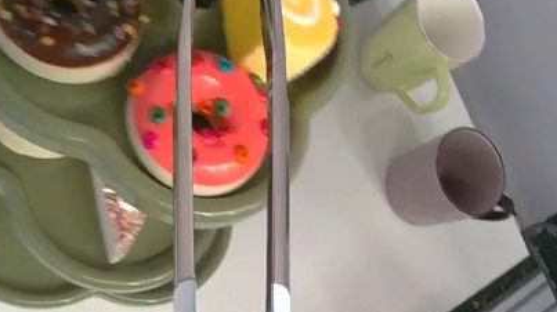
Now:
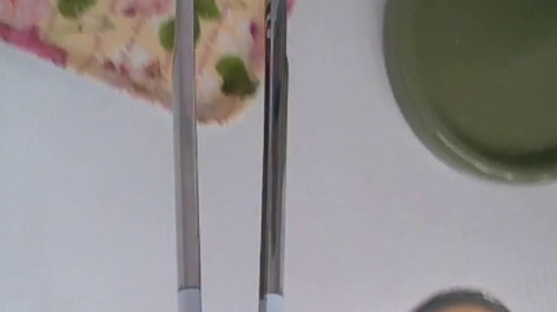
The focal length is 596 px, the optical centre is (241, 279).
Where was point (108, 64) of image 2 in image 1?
out of view
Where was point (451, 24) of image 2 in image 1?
out of view
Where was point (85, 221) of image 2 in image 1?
out of view
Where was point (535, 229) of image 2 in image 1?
out of view
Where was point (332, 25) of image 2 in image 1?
out of view
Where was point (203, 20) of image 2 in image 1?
out of view
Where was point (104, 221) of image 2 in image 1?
out of view
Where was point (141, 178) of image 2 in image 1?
out of view
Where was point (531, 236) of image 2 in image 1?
out of view
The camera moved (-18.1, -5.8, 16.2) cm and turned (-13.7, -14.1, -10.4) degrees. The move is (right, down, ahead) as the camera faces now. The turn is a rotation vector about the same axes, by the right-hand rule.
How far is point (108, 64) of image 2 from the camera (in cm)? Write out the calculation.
Match in image 1: out of view, so can't triangulate
Depth by eye ~ 29.8 cm
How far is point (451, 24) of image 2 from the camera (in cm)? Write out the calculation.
Match in image 1: out of view, so can't triangulate
Depth by eye ~ 31.6 cm
